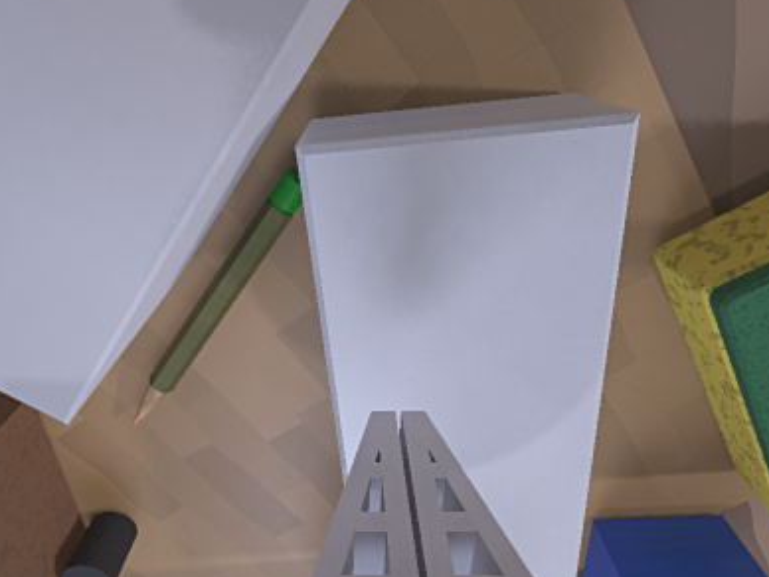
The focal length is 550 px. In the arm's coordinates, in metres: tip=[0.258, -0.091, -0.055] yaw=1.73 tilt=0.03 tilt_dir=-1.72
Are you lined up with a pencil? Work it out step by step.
Pencil: at (224, 287)
Spot straight below the gripper: (393, 370)
Offset right in the picture ≈ -0.042 m
Offset up in the picture ≈ 0.005 m
Picture right, in the arm's axes = (cos(yaw), sin(yaw)) = (cos(1.73), sin(1.73)) = (-0.159, 0.987)
Picture up, in the arm's axes = (-sin(yaw), cos(yaw)) = (-0.987, -0.159)
Move = offset right * picture right + offset up * picture up = -0.042 * (-0.159, 0.987) + 0.005 * (-0.987, -0.159) = (0.002, -0.042) m
Goal = tip + move = (0.258, -0.091) + (0.002, -0.042) = (0.260, -0.133) m
Distance to move = sqrt(0.002^2 + (-0.042)^2) = 0.042 m
Lined up (within 0.02 m)? 0.042 >= 0.02, so no
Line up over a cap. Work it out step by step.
Cap: at (99, 556)
Spot straight below the gripper: (393, 370)
Offset right in the picture ≈ -0.086 m
Offset up in the picture ≈ -0.084 m
Picture right, in the arm's axes = (cos(yaw), sin(yaw)) = (cos(1.73), sin(1.73)) = (-0.159, 0.987)
Picture up, in the arm's axes = (-sin(yaw), cos(yaw)) = (-0.987, -0.159)
Move = offset right * picture right + offset up * picture up = -0.086 * (-0.159, 0.987) + (-0.084) * (-0.987, -0.159) = (0.097, -0.072) m
Goal = tip + move = (0.258, -0.091) + (0.097, -0.072) = (0.355, -0.163) m
Distance to move = sqrt(0.097^2 + (-0.072)^2) = 0.121 m
Lined up before the move (within 0.02 m)? 0.121 >= 0.02, so no
